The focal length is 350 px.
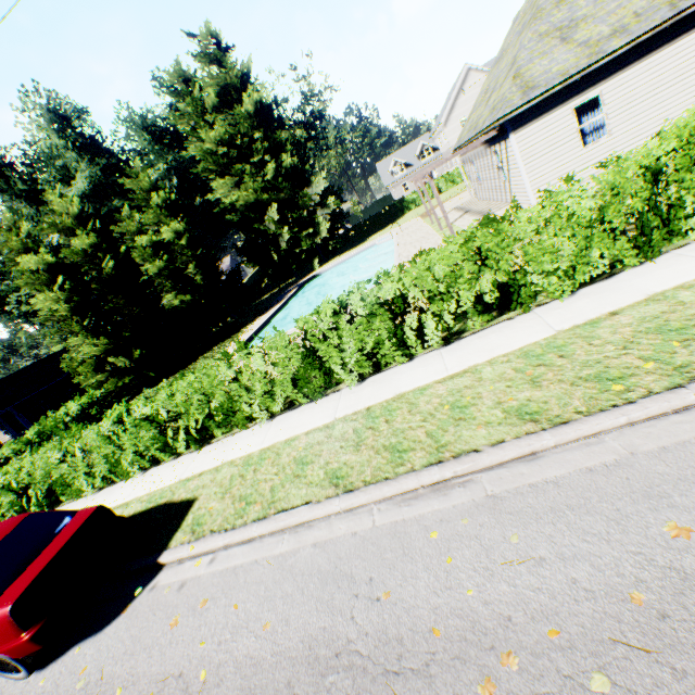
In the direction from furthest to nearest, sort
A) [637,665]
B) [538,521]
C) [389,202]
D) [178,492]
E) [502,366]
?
[389,202] → [178,492] → [502,366] → [538,521] → [637,665]

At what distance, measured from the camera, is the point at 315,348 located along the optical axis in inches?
301

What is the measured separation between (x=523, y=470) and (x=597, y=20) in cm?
1707

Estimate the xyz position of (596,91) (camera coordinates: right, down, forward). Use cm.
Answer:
(877, -900, 1223)

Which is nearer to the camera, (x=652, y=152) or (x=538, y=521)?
(x=538, y=521)

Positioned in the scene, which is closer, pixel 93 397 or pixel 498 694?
pixel 498 694

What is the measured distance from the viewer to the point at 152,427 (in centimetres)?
866

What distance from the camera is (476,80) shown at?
150 ft

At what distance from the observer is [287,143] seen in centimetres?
3481

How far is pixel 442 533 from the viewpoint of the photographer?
3.53 m

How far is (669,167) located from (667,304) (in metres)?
7.91

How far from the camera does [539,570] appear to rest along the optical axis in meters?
2.82

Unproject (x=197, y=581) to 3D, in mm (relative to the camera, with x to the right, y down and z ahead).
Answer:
(-2052, 3194, 4742)

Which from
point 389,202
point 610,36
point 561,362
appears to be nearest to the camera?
point 561,362

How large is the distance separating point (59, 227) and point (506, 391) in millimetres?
28752

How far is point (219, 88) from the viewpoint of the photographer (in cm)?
3497

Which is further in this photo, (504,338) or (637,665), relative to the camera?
(504,338)

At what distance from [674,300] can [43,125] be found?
4600cm

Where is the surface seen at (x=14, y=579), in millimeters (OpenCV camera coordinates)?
(-4520, 3148, 4719)

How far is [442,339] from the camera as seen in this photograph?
292 inches

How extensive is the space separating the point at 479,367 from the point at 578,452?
85.5 inches

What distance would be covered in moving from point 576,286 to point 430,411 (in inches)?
139

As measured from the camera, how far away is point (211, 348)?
2556 centimetres
